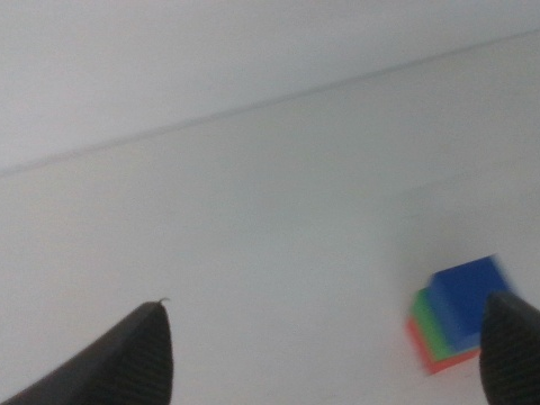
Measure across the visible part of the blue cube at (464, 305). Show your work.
True span: about 6.2 cm
Endpoints: (438, 318), (508, 285)
Span in pixels = sqrt((508 - 438)^2 + (318 - 285)^2) = 77 px
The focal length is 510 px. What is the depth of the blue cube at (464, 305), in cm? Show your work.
Distance = focal length * true span / span in pixels = 510 * 6.2 / 77 = 41.1 cm
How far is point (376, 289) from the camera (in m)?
0.529
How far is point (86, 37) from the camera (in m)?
0.502
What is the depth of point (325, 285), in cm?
53.6
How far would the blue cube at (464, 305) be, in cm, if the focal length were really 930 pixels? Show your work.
Distance = focal length * true span / span in pixels = 930 * 6.2 / 77 = 74.9 cm
